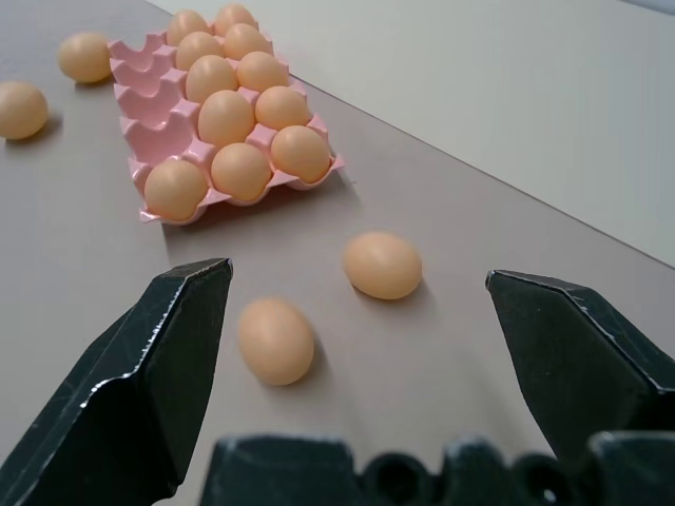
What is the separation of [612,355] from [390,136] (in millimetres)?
307

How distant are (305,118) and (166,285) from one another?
25.9 centimetres

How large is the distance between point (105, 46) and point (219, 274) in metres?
0.40

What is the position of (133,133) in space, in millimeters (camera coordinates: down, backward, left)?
(-86, -301, 145)

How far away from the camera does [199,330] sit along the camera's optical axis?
0.08m

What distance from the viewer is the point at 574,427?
0.232ft

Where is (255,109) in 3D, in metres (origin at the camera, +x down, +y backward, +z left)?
(-0.107, -0.311, 0.057)

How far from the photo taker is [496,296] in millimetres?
100

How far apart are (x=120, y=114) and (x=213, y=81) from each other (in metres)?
0.11

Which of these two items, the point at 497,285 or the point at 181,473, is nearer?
the point at 181,473

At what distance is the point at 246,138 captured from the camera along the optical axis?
0.30 meters

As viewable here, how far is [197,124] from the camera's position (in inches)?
12.25

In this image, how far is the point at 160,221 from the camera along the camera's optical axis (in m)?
0.26

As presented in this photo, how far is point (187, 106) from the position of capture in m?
0.32

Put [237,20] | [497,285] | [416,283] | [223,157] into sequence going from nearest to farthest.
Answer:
[497,285]
[416,283]
[223,157]
[237,20]

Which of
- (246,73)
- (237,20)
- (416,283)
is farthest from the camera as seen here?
(237,20)

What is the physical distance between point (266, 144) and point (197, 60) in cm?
10.6

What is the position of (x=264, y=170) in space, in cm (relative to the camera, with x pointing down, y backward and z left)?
(-5.3, -26.9, 4.4)

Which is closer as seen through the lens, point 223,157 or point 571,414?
point 571,414

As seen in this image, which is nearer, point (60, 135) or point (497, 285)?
point (497, 285)

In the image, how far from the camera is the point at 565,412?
73mm

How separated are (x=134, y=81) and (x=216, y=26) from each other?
3.74 inches

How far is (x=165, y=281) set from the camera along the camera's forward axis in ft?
0.24
